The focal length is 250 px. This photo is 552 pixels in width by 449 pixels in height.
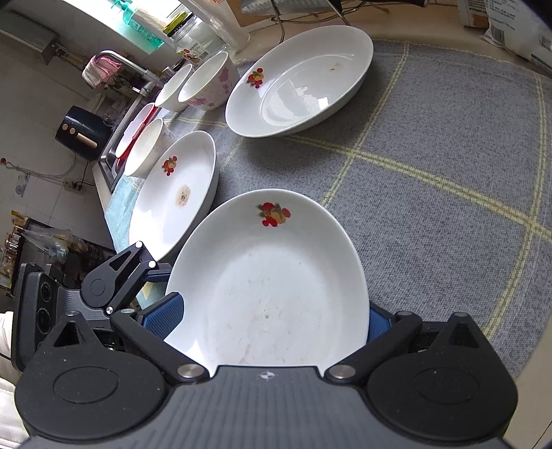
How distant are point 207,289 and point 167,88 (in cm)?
46.1

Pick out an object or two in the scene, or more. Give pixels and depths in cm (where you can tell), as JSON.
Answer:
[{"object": "grey checked mat", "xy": [431, 172], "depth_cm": 14.5}, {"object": "sink", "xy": [111, 156]}]

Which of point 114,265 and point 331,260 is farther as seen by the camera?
point 114,265

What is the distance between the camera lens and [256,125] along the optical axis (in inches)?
9.96

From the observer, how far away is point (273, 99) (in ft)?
0.898

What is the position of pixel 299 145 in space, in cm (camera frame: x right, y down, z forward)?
(3.0, -8.3, 22.7)

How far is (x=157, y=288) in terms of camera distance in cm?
28.9

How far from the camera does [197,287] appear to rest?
0.735 ft

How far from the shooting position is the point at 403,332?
72 millimetres

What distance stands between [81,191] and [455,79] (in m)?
2.206

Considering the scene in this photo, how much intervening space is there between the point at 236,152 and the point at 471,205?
9.53 inches

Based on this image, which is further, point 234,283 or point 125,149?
point 125,149

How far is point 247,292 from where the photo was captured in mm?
199

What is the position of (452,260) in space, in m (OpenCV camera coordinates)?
(0.108, 0.014, 0.122)

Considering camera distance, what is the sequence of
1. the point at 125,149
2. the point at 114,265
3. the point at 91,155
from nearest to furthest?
the point at 114,265 < the point at 125,149 < the point at 91,155

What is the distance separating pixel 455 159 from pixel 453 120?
0.036 metres

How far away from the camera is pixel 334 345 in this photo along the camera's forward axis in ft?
0.415

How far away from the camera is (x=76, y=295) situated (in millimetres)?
197
